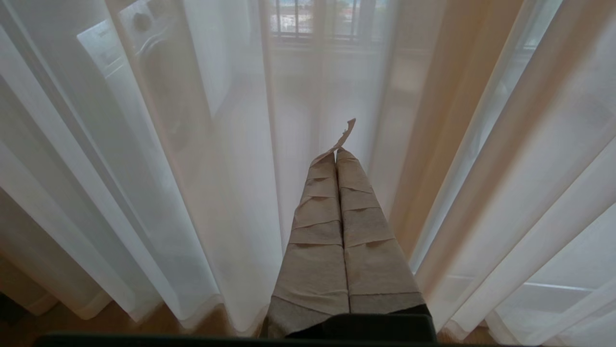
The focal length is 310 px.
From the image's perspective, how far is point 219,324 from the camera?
104.6cm

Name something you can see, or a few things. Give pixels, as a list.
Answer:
- washing machine (144, 57)
